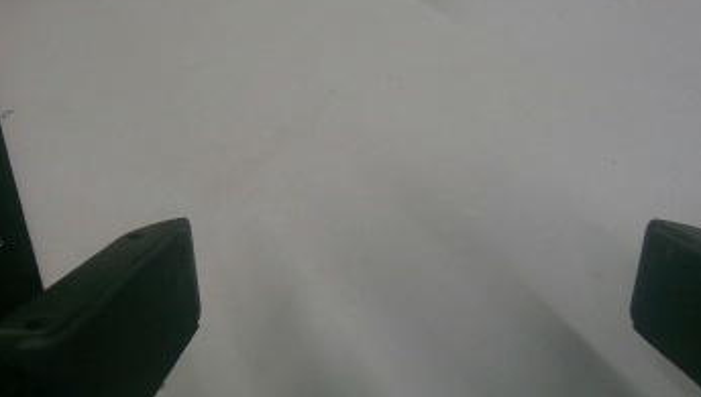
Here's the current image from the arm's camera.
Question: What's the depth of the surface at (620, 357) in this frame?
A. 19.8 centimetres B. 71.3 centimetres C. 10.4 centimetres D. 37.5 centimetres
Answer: C. 10.4 centimetres

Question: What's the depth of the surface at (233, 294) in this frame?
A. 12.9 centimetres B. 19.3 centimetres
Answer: A. 12.9 centimetres

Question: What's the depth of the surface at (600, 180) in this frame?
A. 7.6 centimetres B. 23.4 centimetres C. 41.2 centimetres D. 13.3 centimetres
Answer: D. 13.3 centimetres

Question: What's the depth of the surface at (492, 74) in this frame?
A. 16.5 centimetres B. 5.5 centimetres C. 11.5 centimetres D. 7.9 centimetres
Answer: A. 16.5 centimetres

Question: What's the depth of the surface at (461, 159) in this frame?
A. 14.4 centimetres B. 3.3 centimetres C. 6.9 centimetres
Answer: A. 14.4 centimetres

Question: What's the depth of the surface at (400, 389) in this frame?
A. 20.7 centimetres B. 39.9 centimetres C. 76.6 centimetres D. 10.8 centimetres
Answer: D. 10.8 centimetres

